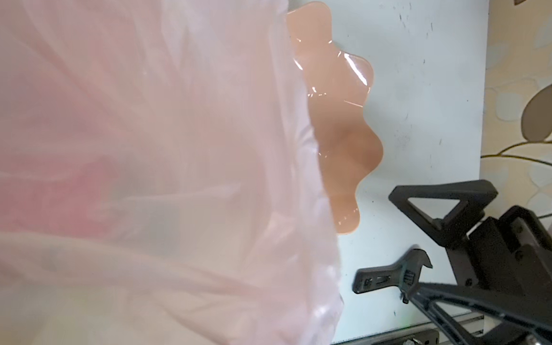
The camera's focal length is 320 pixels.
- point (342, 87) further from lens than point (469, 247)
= Yep.
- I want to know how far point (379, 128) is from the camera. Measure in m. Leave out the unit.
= 0.544
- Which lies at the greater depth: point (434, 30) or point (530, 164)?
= point (530, 164)
